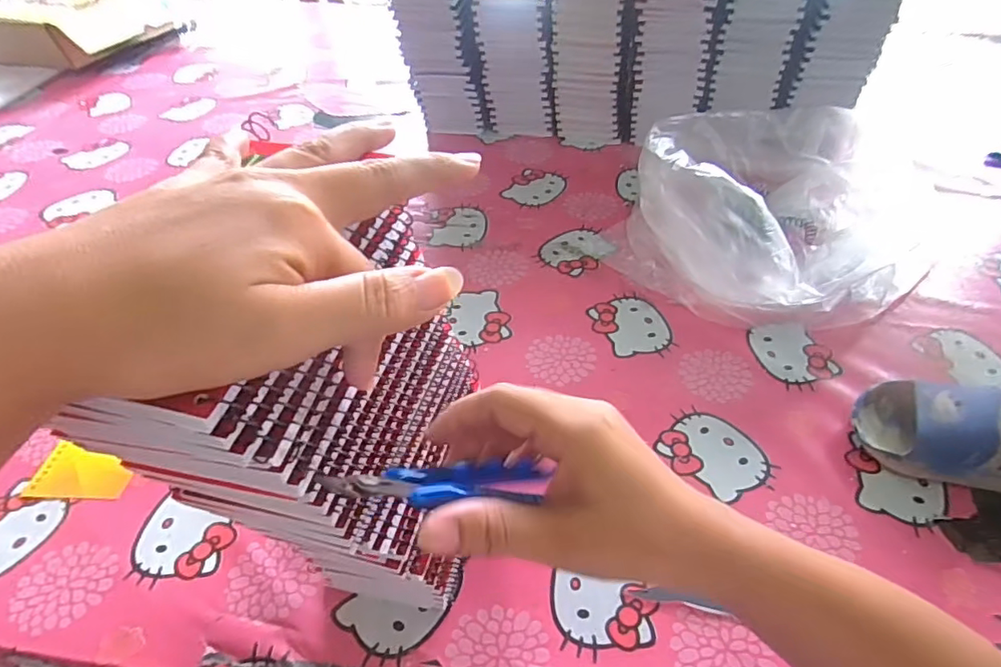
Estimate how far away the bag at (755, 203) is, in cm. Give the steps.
Endpoints: (613, 241), (939, 241)
Real size ≈ 34.2 cm
Size in the image = 939 - 613 = 326 px
Focal length ≈ 530 px
Depth = focal length · real size / size in the image = 530 · 34.2 / 326 = 55.6 cm
